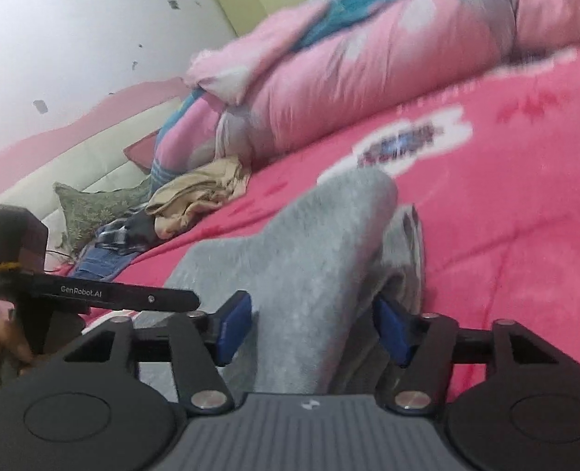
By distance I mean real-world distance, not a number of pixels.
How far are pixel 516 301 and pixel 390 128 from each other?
0.487 meters

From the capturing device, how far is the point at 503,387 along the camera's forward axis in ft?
0.179

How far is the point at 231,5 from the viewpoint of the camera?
85.45 inches

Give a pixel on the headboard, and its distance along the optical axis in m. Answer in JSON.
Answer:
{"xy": [50, 154], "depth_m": 1.241}

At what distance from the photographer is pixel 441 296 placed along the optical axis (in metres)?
0.202

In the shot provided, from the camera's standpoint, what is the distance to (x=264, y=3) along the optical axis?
2.047 metres

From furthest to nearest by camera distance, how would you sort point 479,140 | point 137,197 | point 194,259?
point 137,197 > point 479,140 > point 194,259

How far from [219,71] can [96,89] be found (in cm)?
115.9

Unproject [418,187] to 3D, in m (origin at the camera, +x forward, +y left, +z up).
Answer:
(0.356, -0.139, 0.051)

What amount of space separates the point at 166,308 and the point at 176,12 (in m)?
2.401

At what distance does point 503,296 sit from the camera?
17.2 centimetres

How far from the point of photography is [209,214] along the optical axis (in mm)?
727

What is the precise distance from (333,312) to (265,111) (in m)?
0.711

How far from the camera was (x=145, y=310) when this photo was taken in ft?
0.801

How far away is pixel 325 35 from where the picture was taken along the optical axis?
2.430 ft

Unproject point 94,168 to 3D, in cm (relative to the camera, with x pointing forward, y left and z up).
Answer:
(135.7, 88.2, 28.8)

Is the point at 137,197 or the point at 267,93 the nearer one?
the point at 267,93

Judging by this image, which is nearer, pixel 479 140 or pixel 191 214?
pixel 479 140
